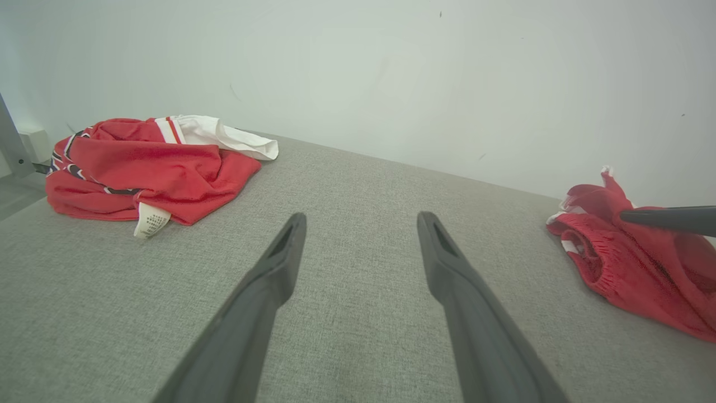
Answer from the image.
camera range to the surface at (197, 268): 0.220 meters
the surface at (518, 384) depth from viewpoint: 0.052 meters
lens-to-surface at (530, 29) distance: 0.509 meters
